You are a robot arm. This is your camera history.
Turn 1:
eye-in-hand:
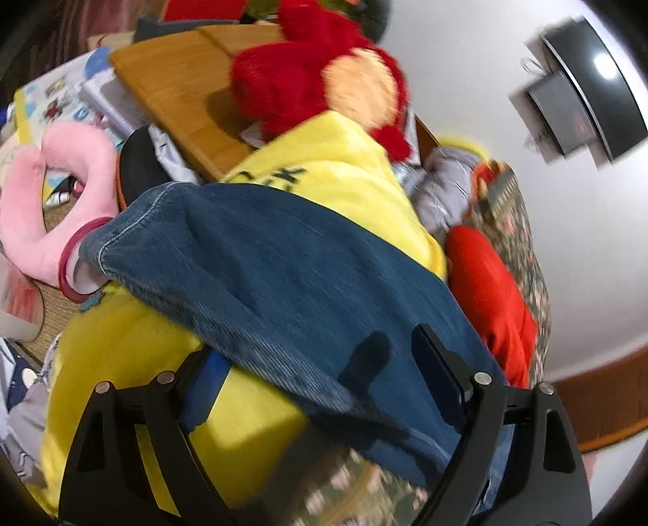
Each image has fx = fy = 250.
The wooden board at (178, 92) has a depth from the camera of 19 cm.
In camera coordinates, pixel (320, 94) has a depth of 20 cm.
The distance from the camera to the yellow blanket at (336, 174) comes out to 18 cm.
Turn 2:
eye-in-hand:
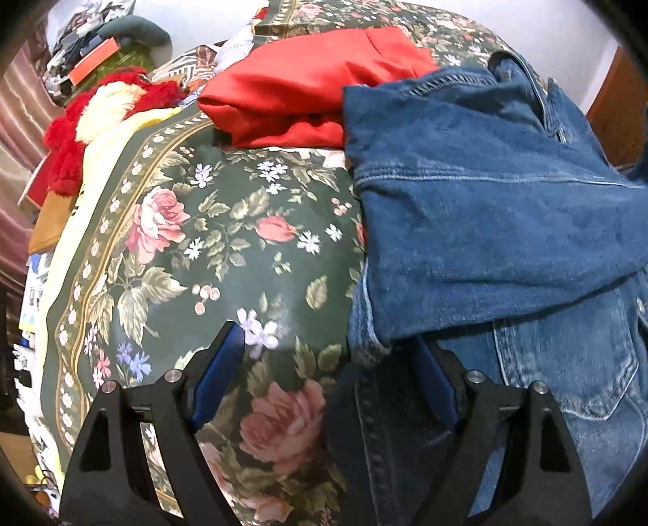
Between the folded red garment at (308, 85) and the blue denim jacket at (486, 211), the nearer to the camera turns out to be the blue denim jacket.
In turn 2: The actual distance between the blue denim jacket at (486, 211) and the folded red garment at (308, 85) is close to 16 cm.
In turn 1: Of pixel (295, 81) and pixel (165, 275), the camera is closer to pixel (165, 275).
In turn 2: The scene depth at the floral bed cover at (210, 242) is 14 cm.
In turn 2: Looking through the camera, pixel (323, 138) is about 20 cm away.
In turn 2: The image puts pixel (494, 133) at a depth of 15 cm.
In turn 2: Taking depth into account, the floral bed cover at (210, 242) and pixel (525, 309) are 17 cm apart.
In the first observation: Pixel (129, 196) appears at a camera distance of 17 cm.
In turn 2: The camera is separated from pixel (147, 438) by 8 cm.
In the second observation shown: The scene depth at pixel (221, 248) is 14 cm.
